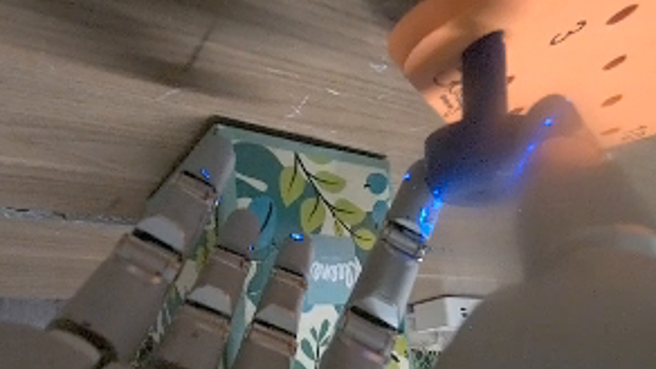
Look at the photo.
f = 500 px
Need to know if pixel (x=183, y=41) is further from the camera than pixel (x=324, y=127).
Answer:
no
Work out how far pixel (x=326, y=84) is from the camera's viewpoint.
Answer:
The depth of pixel (x=326, y=84) is 9.0 inches.
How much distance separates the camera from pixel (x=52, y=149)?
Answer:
The distance between the lens and pixel (x=52, y=149) is 9.7 inches.
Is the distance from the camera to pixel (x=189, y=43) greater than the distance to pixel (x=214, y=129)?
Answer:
no
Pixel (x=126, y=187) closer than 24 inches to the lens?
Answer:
yes
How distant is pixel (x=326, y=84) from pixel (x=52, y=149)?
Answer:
Between pixel (x=52, y=149) and pixel (x=326, y=84), the distance is 5.5 inches.
